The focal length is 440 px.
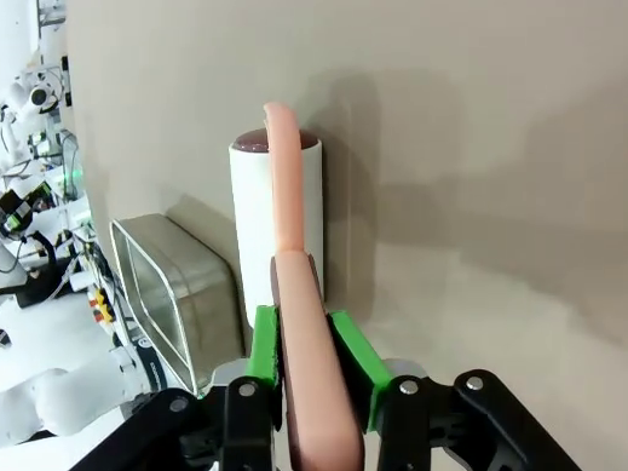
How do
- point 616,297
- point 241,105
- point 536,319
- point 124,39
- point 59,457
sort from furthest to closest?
point 59,457
point 124,39
point 241,105
point 536,319
point 616,297

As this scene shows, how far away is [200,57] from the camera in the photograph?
0.299 meters

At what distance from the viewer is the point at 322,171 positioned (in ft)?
0.754

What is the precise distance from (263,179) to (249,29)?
4.52 inches

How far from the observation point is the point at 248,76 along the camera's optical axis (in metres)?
0.257

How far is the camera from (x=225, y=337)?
13.79 inches

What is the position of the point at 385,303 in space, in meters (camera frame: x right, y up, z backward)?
(0.036, -0.035, -0.220)

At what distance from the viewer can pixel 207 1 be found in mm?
272

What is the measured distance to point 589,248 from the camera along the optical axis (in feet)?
0.425

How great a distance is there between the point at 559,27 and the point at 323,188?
0.146 metres

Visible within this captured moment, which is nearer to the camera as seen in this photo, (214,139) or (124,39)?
(214,139)

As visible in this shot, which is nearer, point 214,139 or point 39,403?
point 214,139

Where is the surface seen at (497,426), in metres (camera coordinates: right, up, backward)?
(0.043, -0.045, -0.090)

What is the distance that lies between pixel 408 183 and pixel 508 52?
72mm

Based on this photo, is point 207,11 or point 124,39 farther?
point 124,39

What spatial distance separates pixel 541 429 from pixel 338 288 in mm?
168

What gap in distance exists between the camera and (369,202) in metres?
0.210

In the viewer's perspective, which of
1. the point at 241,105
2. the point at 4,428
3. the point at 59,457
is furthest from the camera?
the point at 59,457

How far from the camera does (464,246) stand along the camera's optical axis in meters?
0.172

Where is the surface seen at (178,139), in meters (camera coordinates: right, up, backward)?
(-0.120, 0.084, -0.370)

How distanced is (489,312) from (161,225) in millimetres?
328

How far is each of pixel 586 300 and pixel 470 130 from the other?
77 millimetres

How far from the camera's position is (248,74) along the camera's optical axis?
0.846 feet
